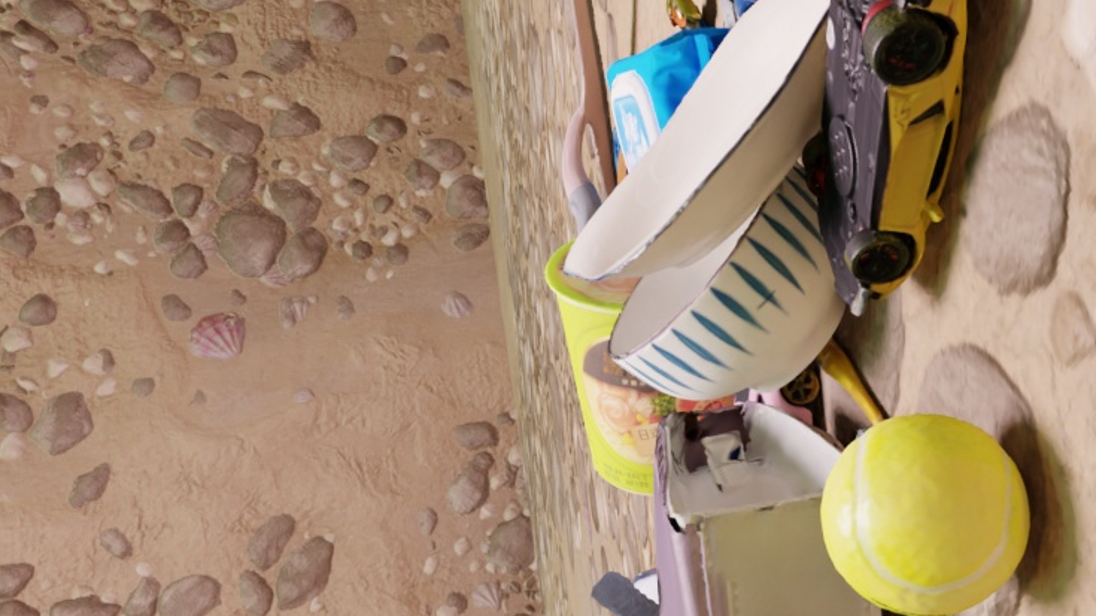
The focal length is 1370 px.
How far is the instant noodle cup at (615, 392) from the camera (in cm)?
73.1
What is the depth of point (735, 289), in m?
0.563
